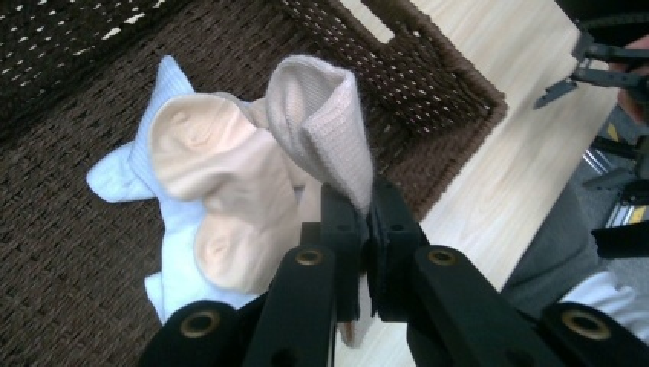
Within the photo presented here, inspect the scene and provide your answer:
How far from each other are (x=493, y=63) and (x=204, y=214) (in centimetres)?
35.9

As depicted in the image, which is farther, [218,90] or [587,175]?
[587,175]

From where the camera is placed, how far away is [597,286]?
0.44 meters

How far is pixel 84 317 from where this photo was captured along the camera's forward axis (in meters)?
0.24

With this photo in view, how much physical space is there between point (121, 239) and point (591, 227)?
152.9 centimetres

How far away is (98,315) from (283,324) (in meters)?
0.26

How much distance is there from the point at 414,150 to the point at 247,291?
0.19m

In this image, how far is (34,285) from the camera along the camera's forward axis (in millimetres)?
238

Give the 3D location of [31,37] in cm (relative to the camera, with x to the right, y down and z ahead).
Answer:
(-19.0, -9.5, 21.4)

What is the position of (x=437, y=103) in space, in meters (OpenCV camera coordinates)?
(0.091, -0.065, 0.268)

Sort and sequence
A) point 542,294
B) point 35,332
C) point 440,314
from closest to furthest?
1. point 440,314
2. point 35,332
3. point 542,294

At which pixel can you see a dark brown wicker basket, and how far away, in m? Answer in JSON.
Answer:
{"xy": [429, 84], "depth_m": 0.258}

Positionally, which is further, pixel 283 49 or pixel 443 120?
pixel 283 49

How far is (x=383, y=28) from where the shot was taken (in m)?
0.35

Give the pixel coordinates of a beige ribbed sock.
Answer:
[326,124]

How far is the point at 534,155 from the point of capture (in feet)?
1.27

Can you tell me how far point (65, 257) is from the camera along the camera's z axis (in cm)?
24.5

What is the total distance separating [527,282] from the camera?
452 millimetres

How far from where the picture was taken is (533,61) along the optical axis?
0.40m
